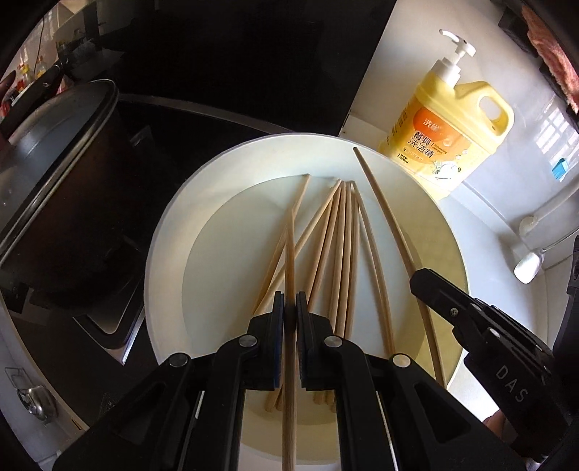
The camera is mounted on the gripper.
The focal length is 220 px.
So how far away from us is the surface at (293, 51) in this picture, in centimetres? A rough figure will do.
19 centimetres.
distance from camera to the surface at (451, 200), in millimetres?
335 millimetres.
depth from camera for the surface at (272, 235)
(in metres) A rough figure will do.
0.21 metres.
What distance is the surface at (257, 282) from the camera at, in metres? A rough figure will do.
0.19 metres.
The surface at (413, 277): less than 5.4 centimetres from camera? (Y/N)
N.
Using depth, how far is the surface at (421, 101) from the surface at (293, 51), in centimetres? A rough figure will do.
16 centimetres.
